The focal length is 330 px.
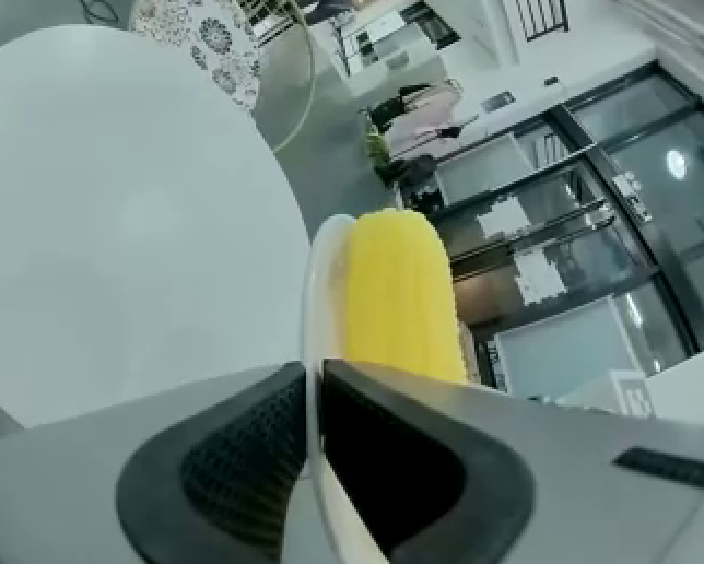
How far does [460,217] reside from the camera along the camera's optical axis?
413.8 centimetres

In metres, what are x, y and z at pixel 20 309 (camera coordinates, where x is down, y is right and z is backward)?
(0.032, -0.218, -0.163)

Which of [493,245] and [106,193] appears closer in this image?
[106,193]

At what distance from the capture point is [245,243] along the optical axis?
1.400 ft

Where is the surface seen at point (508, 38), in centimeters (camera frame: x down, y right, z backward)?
(-344.4, 246.5, -388.3)

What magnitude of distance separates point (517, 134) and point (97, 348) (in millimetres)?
5080

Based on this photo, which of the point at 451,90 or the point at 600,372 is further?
the point at 451,90

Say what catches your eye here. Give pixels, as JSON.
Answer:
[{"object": "corn", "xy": [399, 298]}]

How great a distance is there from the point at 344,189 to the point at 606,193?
119.21 inches

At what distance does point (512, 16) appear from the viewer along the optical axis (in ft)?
11.649

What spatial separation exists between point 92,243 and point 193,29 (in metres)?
0.692

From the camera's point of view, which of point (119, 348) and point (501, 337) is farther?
point (501, 337)

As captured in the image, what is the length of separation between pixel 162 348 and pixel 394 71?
560.8cm

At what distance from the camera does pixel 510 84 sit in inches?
159.75

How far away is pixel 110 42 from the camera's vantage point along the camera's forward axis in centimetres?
25.0

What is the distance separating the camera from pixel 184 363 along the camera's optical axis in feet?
0.950

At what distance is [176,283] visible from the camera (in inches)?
12.10

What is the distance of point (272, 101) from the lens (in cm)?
216.9
